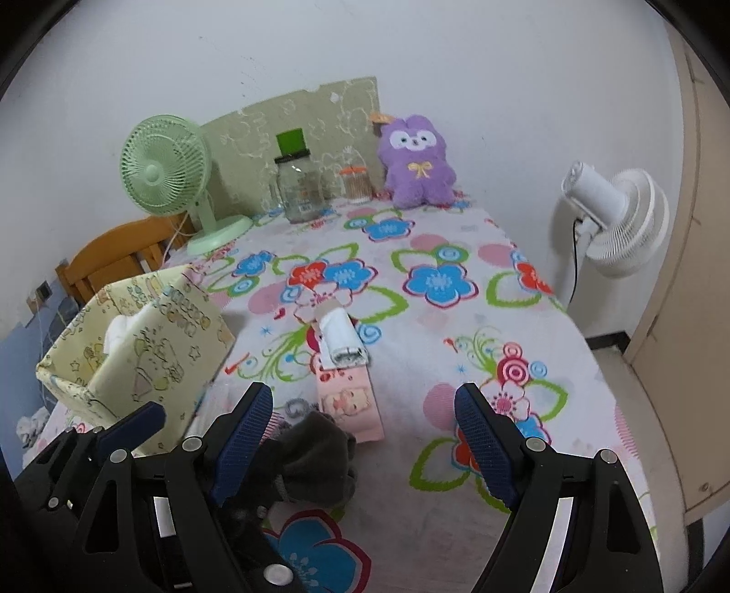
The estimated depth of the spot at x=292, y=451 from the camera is 135 millimetres.
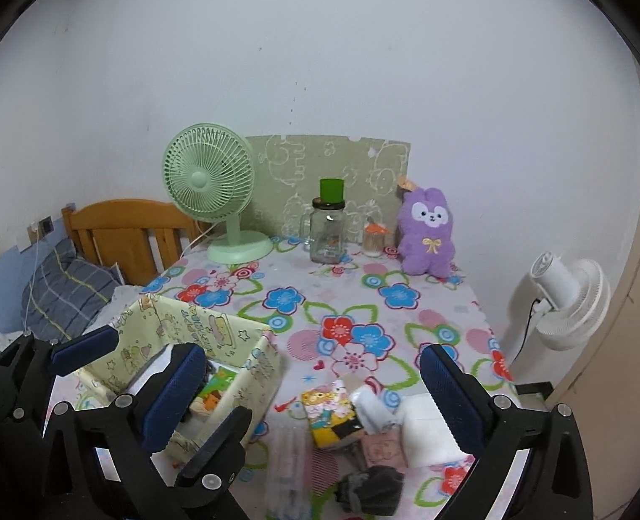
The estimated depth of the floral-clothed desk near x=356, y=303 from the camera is 463 millimetres.
